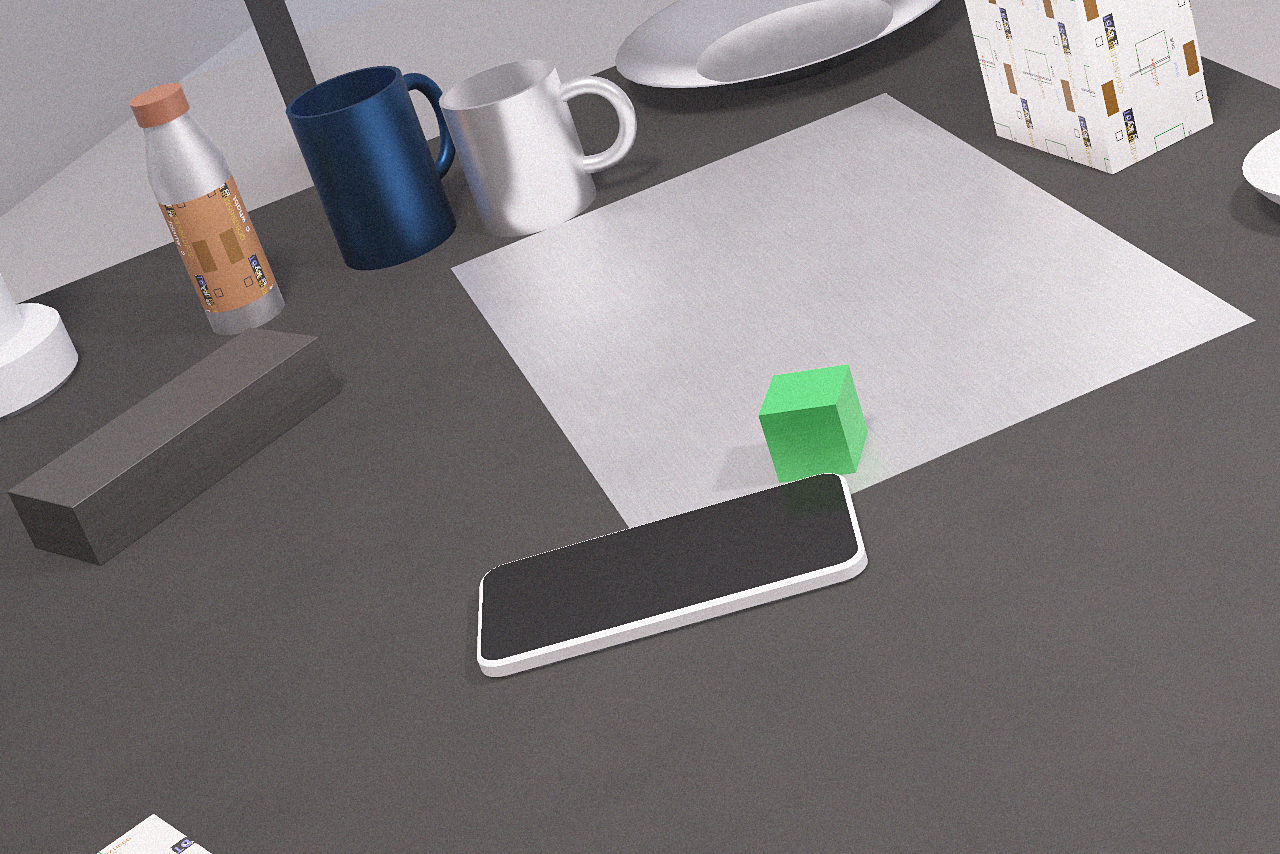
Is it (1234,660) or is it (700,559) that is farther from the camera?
(700,559)

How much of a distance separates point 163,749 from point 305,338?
0.301 m

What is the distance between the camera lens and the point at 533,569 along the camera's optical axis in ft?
3.004

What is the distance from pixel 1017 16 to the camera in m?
1.114

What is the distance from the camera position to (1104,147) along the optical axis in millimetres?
1097

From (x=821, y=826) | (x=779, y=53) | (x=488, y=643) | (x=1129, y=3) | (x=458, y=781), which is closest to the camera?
(x=821, y=826)

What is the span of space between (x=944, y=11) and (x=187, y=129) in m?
0.478

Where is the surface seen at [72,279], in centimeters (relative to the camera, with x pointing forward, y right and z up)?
(437.6, -111.7, 29.0)

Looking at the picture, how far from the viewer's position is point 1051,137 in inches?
44.83

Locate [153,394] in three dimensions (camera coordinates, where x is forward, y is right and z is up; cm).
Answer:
(113.5, -24.8, 1.7)

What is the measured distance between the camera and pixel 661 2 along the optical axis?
4817 mm

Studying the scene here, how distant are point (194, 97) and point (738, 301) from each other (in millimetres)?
4370

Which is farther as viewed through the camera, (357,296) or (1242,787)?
(357,296)

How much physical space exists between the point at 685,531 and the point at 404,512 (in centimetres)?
16.6

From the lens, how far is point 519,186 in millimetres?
1254

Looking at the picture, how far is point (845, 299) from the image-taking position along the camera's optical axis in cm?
107.0

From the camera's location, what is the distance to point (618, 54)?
1.431 meters
